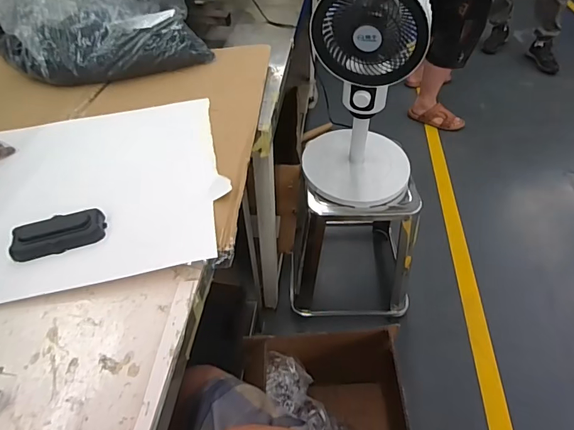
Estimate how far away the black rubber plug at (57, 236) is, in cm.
52.9
